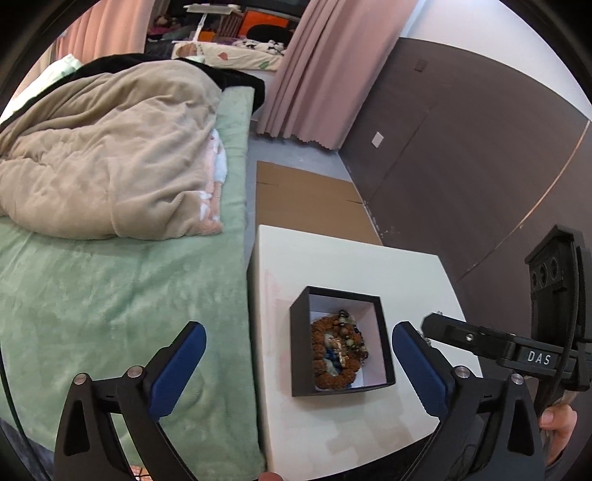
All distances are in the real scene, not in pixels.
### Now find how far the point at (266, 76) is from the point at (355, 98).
644 millimeters.

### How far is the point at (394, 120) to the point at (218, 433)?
1558 millimeters.

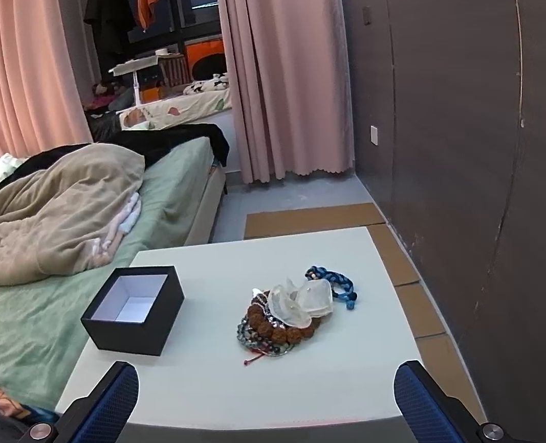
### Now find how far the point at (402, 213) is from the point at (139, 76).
1892 millimeters.

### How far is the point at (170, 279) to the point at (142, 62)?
1934 millimeters.

